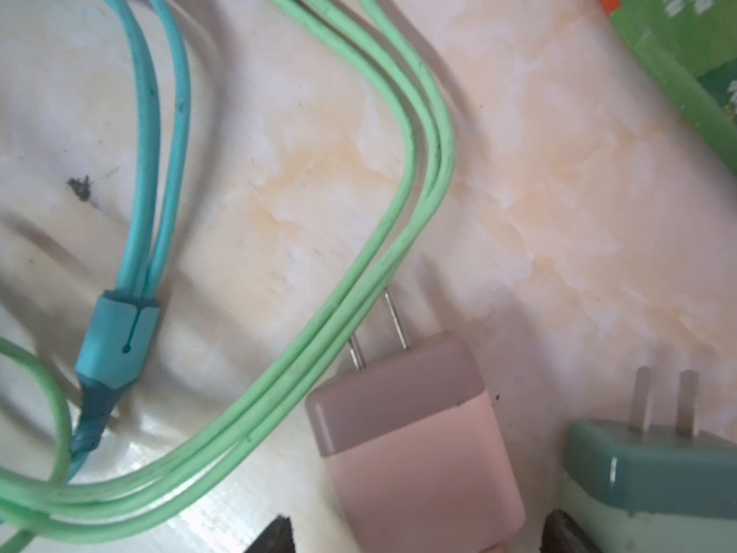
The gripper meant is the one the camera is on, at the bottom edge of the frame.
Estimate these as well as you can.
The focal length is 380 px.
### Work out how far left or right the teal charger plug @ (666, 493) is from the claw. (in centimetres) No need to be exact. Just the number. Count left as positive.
-6

